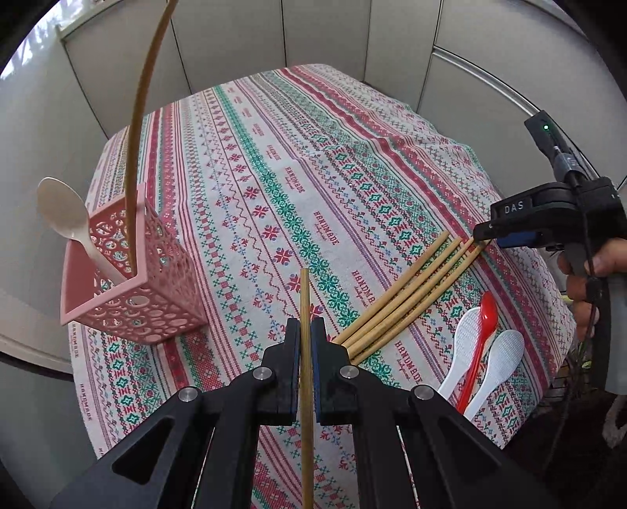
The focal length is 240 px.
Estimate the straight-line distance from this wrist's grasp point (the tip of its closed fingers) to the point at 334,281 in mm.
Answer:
80

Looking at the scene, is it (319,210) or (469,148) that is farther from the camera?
(469,148)

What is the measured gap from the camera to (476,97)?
0.480 m

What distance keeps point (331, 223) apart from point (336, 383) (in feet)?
0.576

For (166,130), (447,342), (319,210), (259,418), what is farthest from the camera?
(166,130)

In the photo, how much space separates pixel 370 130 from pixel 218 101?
12.27 inches

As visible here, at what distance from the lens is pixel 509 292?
19.5 centimetres

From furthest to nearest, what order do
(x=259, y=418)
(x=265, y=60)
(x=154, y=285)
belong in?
(x=265, y=60), (x=154, y=285), (x=259, y=418)

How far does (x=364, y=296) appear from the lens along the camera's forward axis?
0.198 metres

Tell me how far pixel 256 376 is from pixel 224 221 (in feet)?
0.623

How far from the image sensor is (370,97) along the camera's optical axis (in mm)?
366

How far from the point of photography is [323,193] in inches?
9.77

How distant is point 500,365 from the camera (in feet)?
0.524

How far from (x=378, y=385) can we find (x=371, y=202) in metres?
0.207

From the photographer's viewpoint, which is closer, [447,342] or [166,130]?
[447,342]

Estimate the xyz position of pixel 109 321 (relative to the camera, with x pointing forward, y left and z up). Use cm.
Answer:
(11.4, 12.8, -3.7)

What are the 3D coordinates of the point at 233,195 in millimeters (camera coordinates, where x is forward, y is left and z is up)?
(247, 79, 76)

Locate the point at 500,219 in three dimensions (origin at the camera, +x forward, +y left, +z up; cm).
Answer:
(15.6, -16.8, 3.9)

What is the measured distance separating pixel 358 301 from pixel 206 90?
0.565 m

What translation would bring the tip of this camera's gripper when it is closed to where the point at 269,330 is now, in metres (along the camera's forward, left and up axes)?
(0.056, 0.030, -0.018)

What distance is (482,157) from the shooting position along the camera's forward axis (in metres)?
0.595

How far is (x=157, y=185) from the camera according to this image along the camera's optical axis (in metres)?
0.273

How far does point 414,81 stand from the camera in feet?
2.221

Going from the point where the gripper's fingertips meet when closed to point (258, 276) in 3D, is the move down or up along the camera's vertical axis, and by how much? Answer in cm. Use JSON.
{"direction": "up", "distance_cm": 2.5}

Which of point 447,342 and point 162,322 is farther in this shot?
point 447,342

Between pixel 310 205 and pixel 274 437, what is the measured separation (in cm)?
21.5

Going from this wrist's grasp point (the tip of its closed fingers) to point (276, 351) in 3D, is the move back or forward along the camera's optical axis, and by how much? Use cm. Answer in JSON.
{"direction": "back", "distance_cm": 3.6}
